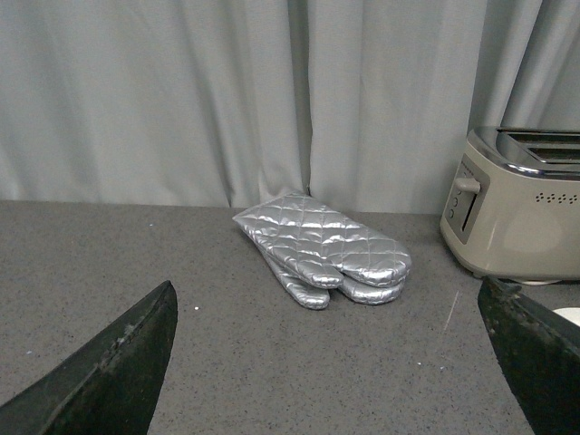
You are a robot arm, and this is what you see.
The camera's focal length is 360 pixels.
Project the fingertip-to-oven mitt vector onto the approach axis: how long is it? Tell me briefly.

Something like 356mm.

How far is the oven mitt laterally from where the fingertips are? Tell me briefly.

45mm right, approximately.

